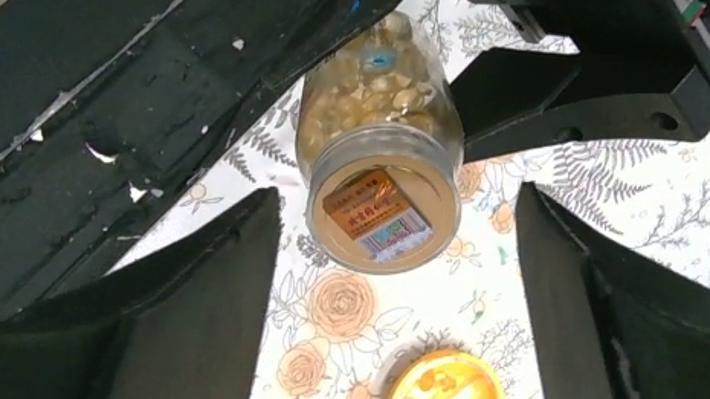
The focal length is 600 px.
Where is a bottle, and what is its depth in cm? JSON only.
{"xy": [380, 133], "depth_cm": 15.3}
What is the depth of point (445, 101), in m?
0.187
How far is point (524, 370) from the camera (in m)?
0.381
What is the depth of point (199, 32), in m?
0.335
